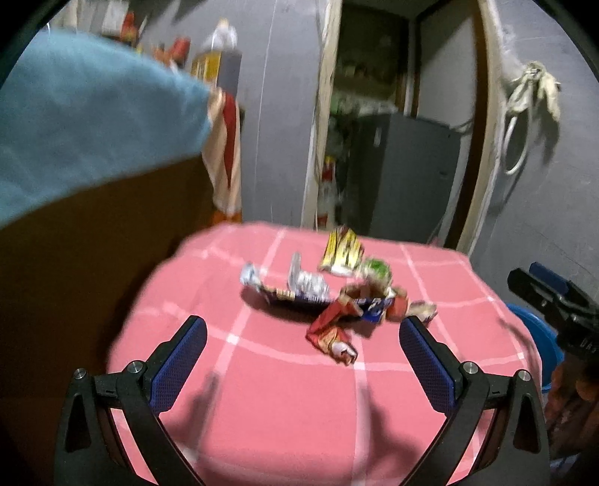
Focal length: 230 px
Which is at less depth: pixel (162, 115) or pixel (260, 80)? pixel (162, 115)
distance from camera to pixel (148, 230) in cm? Just the number. 22.1
Give me the direct distance from pixel (163, 101) to pixel (260, 80). (in cm) Just the number. 49.7
How far from the camera would you say pixel (221, 82) is in cm? Just the number. 39.5
Which one is deeper in the image, pixel (325, 124) or pixel (426, 180)? pixel (426, 180)
In this image, is pixel (163, 101) over 8 centimeters away from the camera? Answer yes or no. Yes
